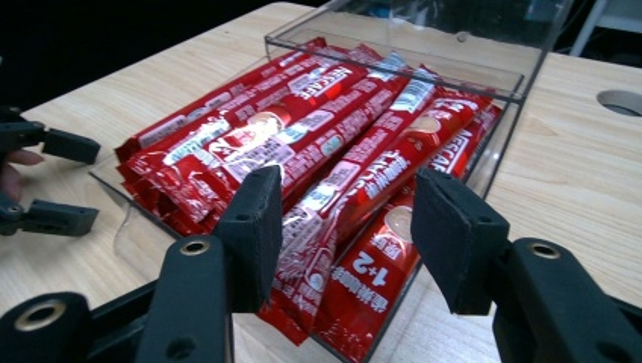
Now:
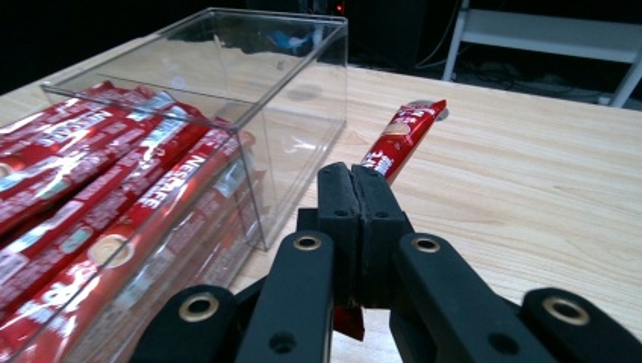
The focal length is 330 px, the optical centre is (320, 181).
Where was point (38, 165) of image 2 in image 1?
[311, 118]
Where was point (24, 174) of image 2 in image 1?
[306, 127]
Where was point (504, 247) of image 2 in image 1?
out of view
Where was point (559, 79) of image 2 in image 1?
out of view
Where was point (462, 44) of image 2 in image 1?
[596, 29]
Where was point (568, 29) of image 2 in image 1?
out of view
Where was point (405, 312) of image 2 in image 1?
on the gripper
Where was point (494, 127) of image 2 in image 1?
out of view
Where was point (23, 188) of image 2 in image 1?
[310, 141]
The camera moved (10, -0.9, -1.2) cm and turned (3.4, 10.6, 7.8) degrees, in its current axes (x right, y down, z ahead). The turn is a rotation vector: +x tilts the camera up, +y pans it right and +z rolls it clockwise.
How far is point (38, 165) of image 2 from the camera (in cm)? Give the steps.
In image 1: (311, 118)
Lens distortion: small
With the camera's turn undone = (311, 118) rotated by (-3.4, -10.6, -7.8) degrees = (242, 143)
Disparity in x = 242 - 38 = 204 px
Pixels from centre = 242 - 320 = -78 px
Depth = (focal length × move right - pixels from centre × move ahead) / disparity = (330 × 10 - (-78) × (-1.2)) / 204 = (3300 - 93.6) / 204 = 3206.4 / 204 = 15.7 cm
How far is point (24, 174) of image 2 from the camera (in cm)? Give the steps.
In image 1: (306, 127)
Lens distortion: small
With the camera's turn undone = (306, 127) rotated by (-3.4, -10.6, -7.8) degrees = (238, 152)
Disparity in x = 238 - 24 = 214 px
Pixels from centre = 238 - 320 = -82 px
Depth = (focal length × move right - pixels from centre × move ahead) / disparity = (330 × 10 - (-82) × (-1.2)) / 214 = (3300 - 98.4) / 214 = 3201.6 / 214 = 15.0 cm
